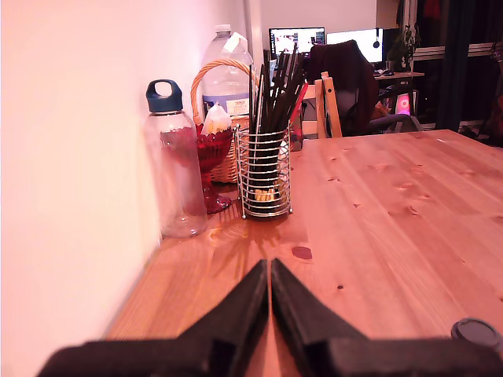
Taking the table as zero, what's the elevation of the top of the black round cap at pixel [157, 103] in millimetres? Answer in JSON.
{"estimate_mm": 243}
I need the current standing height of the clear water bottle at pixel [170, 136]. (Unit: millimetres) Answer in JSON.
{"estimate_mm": 225}
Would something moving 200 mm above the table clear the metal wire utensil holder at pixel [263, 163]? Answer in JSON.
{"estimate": true}
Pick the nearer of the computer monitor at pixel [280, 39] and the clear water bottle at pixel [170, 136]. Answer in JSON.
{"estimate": "clear water bottle"}
